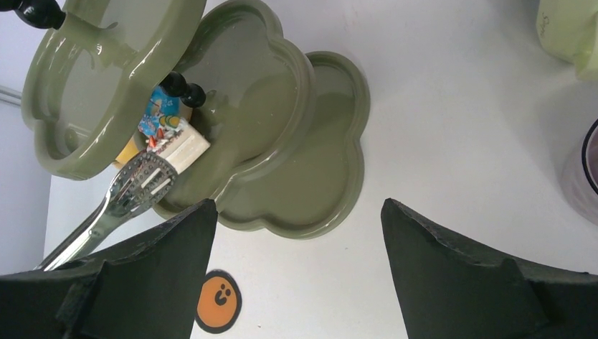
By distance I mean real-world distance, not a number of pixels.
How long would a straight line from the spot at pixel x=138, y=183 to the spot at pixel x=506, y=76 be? 370 mm
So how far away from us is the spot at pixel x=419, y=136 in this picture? 336 mm
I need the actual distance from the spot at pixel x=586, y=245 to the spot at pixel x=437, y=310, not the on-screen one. 254 mm
